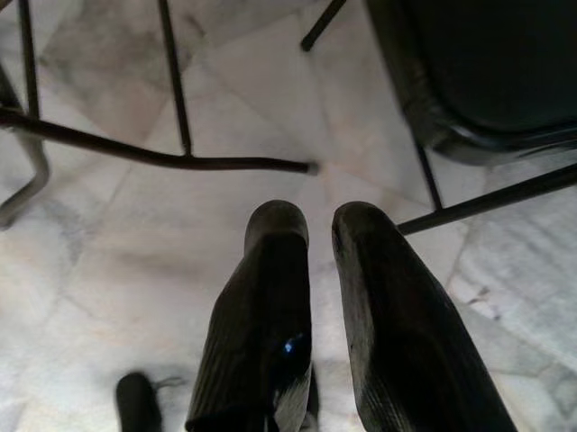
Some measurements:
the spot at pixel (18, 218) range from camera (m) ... 0.711
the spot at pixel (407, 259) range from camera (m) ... 0.070
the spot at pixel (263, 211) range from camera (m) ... 0.097
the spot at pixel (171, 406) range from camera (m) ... 0.632
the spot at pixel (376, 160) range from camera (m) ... 0.687
